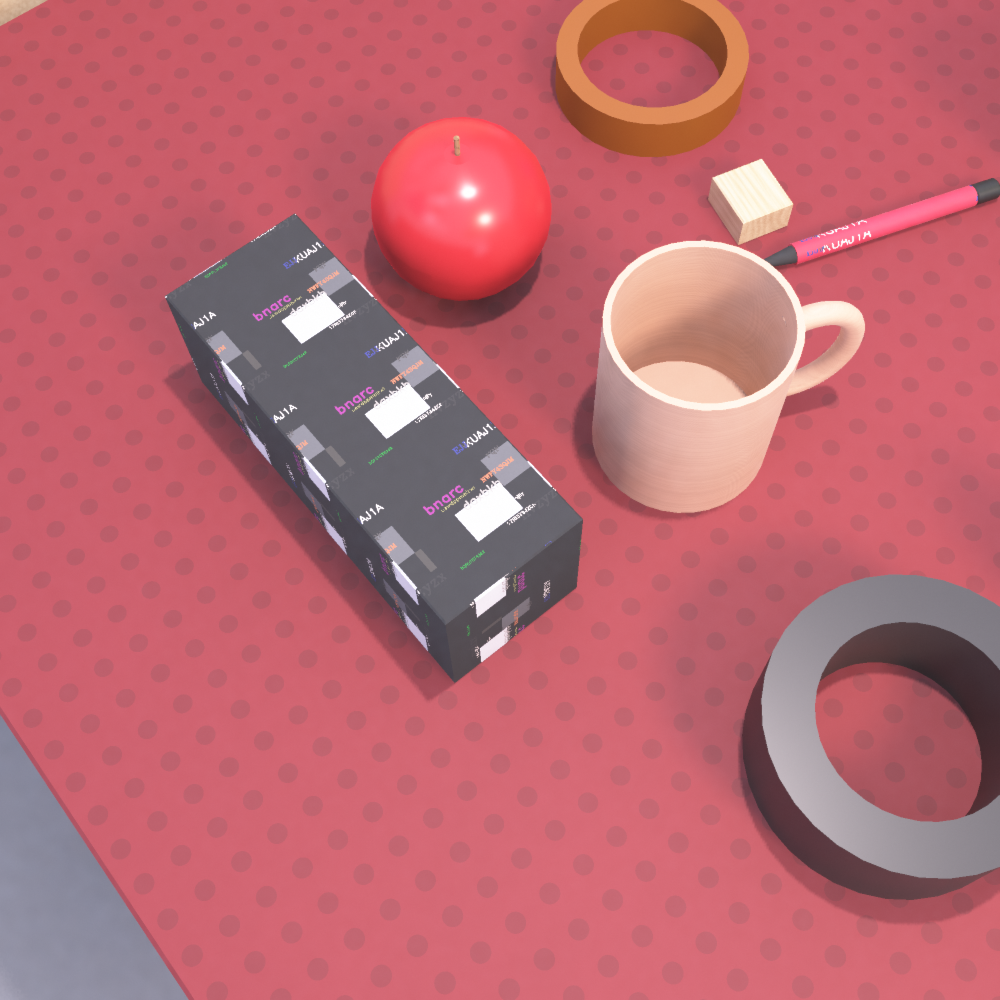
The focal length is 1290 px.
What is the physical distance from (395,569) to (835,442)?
0.220 m

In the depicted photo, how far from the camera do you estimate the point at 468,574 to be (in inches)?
19.00

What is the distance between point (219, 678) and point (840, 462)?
0.287 meters

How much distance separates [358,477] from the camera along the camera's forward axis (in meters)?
0.501

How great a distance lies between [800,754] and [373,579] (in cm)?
18.8

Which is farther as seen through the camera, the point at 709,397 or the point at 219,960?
the point at 709,397

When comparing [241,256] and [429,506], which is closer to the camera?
[429,506]

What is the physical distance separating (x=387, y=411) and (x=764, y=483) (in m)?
0.176

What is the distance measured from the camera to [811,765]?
0.473 metres

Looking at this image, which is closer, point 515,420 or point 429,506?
point 429,506

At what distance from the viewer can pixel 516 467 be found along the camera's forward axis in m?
0.502

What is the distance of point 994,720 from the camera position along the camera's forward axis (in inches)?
19.87

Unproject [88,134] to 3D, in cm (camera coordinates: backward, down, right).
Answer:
(-67.0, -18.9, -21.3)

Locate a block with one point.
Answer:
(750,201)

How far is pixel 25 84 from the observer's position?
2.251 feet

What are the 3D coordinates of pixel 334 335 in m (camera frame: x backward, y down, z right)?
(-0.530, -0.067, -0.068)

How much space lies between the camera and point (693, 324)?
57.2 centimetres

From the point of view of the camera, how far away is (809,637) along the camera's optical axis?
1.621 ft
